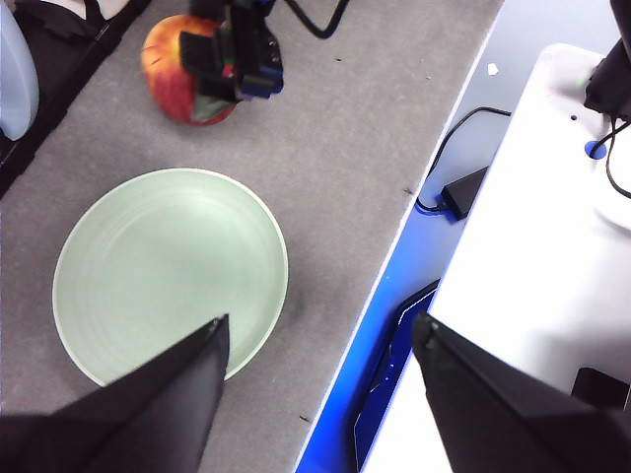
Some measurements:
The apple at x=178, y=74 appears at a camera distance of 379 mm.
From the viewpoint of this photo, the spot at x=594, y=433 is 61 mm away.
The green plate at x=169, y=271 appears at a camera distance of 404 mm.
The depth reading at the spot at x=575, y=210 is 398 mm.
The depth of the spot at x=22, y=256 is 423 mm.
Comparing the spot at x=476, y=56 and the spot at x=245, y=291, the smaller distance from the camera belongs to the spot at x=245, y=291.
